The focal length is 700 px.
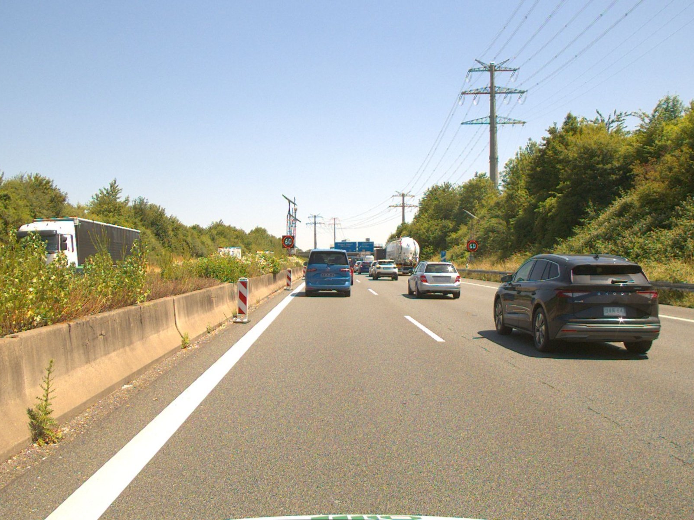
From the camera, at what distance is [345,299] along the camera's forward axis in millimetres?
26510

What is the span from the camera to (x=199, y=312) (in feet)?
45.7

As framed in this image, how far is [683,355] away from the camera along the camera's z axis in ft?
37.4

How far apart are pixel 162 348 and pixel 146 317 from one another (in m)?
0.65

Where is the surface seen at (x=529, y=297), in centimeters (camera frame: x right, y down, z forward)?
(330, 65, 1276)

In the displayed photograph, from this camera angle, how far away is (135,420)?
649cm

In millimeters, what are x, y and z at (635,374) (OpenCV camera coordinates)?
(3929, 1483, 9655)

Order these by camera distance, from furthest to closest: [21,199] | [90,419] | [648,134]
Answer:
[21,199] > [648,134] > [90,419]

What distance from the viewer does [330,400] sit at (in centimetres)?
755

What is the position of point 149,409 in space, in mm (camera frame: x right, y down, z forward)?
(-1985, 1430, 6993)

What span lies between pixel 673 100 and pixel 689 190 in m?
17.6

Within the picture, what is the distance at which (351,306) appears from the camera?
73.8 ft

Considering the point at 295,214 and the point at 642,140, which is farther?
the point at 295,214

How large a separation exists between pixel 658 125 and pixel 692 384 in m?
53.0

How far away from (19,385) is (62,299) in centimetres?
140

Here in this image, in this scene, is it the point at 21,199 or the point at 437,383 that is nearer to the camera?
the point at 437,383

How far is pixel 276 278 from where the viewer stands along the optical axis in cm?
3520

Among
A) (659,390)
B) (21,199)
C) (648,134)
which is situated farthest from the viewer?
(21,199)

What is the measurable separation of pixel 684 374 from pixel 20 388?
328 inches

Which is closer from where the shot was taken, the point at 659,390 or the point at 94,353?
the point at 94,353

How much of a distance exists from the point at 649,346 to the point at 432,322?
6.18 metres

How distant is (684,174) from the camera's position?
40399 mm

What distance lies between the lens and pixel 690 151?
41.5 metres
